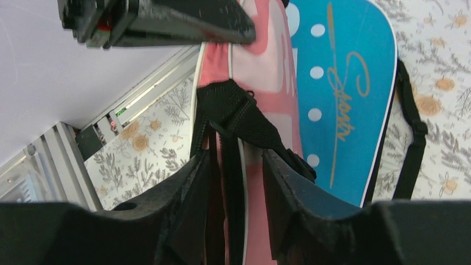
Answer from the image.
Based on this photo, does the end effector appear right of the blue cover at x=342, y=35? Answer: no
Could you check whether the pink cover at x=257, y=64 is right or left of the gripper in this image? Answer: right
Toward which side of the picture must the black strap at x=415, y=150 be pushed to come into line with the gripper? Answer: left
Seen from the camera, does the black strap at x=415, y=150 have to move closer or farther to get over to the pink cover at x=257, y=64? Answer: closer
